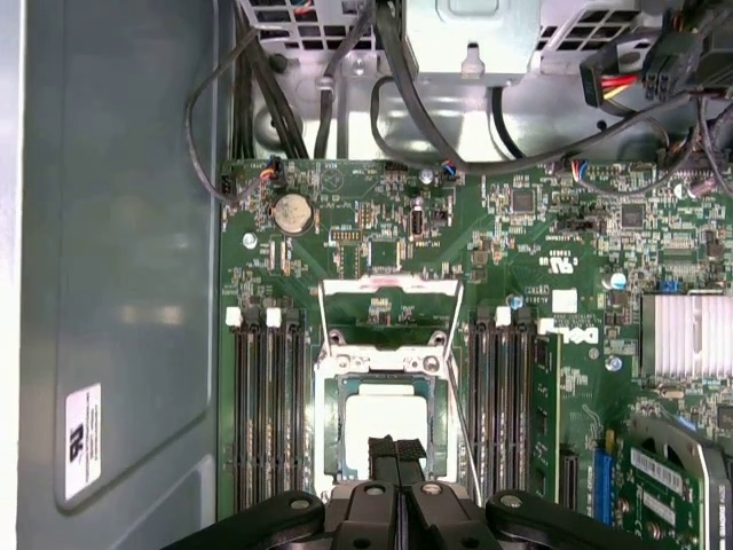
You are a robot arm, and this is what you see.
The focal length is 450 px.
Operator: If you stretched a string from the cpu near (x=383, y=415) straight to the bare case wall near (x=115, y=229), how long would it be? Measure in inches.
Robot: 6.0 in
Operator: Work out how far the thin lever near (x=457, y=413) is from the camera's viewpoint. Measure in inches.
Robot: 9.4 in
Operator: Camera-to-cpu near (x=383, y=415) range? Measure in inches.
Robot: 9.2 in
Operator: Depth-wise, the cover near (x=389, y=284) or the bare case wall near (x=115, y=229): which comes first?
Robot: the bare case wall
